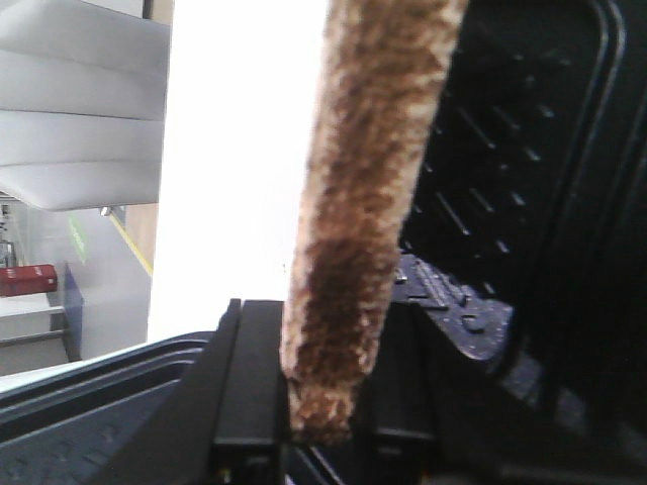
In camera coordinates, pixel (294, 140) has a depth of 31.5 cm.
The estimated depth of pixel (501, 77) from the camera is 13.2 cm.
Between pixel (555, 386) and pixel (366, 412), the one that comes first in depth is pixel (366, 412).
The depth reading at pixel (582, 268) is 11.4 cm.
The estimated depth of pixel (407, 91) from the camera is 6.7 cm.
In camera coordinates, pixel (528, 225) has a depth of 12.5 cm.
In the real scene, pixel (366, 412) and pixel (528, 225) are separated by 7.0 cm, point to point.
